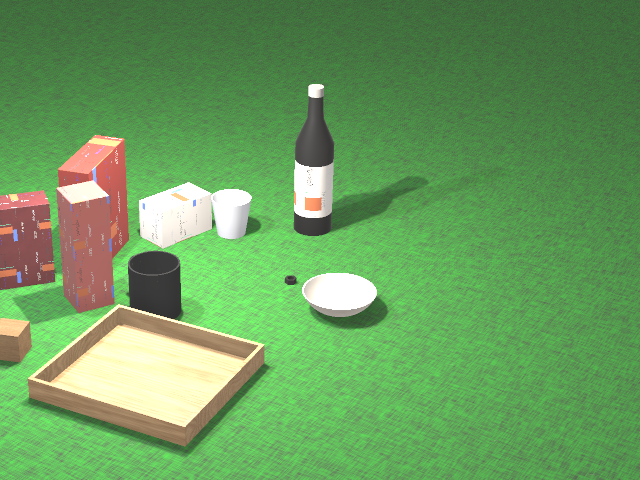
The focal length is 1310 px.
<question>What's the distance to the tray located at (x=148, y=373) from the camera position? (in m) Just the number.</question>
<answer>2.14</answer>
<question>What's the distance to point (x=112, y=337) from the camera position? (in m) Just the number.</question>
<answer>2.24</answer>
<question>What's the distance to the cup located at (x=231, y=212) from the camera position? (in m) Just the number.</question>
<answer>2.54</answer>
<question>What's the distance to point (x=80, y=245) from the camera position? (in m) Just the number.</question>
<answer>2.26</answer>
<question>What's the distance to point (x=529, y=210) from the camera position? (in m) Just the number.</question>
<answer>2.73</answer>
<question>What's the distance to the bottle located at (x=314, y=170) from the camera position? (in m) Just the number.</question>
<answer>2.53</answer>
